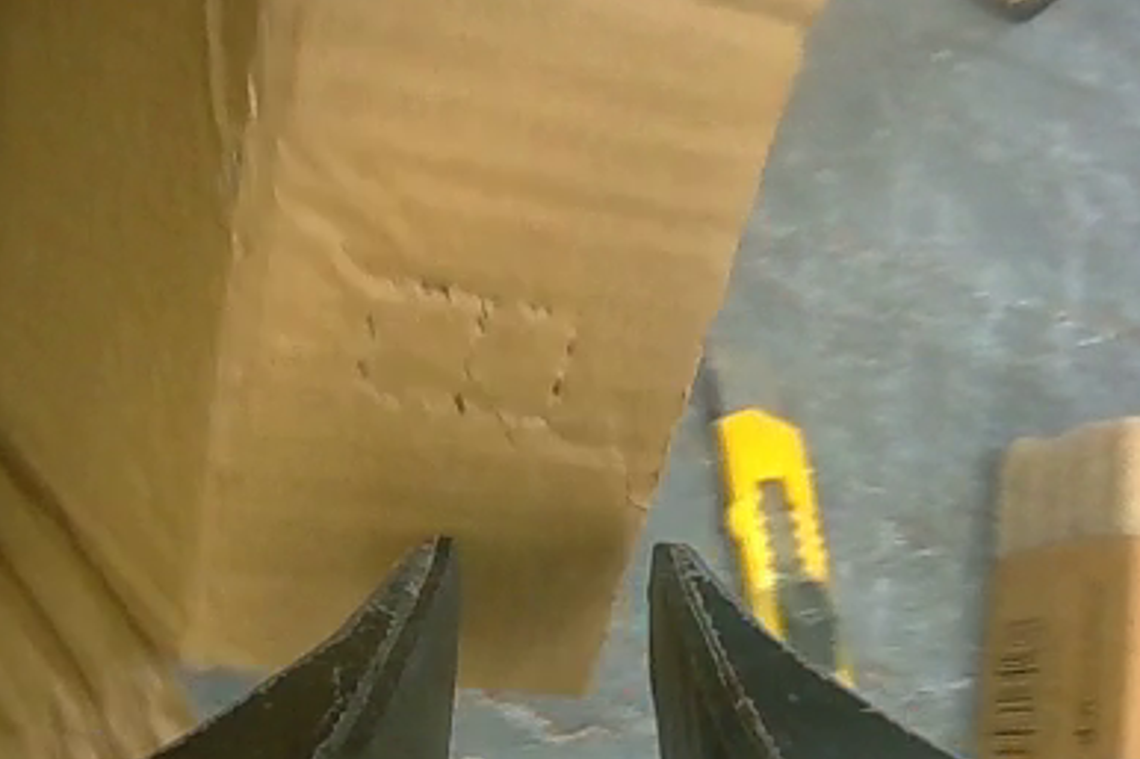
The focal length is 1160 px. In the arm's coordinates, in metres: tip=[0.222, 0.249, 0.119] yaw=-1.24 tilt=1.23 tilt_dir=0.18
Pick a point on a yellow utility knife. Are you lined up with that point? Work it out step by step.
Yellow utility knife: at (769, 494)
Going straight down, the gripper lands at: (538, 577)
Gap right in the image ~ 0.099 m
Gap up in the image ~ 0.044 m
Image right, in the arm's axes = (cos(yaw), sin(yaw)) = (cos(-1.24), sin(-1.24)) = (0.325, -0.946)
Image up, in the arm's axes = (-sin(yaw), cos(yaw)) = (0.946, 0.325)
Move = gap right * image right + gap up * image up = 0.099 * (0.325, -0.946) + 0.044 * (0.946, 0.325) = (0.074, -0.079) m
Target = tip + move = (0.222, 0.249) + (0.074, -0.079) = (0.296, 0.170) m
Length of the move = sqrt(0.074**2 + (-0.079)**2) = 0.108 m
Lined up (within 0.02 m)? 0.108 >= 0.02, so no
